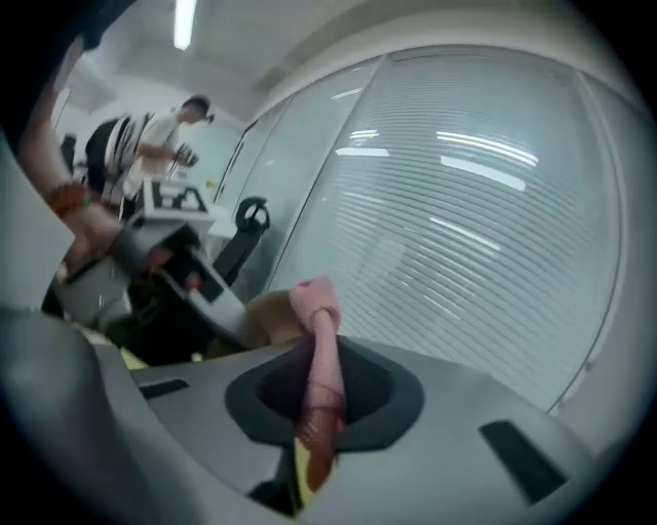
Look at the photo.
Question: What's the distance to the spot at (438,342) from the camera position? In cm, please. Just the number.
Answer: 30.7

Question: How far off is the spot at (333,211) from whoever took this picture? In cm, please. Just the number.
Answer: 58.0

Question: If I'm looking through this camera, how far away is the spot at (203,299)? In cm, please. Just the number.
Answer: 9.1

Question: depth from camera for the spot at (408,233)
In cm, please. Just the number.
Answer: 40.2

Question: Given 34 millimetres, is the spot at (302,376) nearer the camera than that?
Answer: no

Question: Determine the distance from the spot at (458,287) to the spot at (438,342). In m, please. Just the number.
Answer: 0.143

